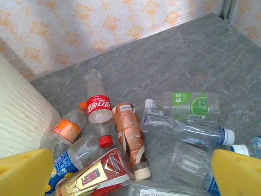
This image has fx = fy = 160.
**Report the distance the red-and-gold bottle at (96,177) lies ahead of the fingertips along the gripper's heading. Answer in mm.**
128mm

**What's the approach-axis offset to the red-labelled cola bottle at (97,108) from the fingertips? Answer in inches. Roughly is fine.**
10in

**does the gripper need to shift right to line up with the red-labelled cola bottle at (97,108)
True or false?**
False

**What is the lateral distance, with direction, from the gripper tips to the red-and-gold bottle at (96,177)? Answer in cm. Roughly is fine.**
Left 7cm

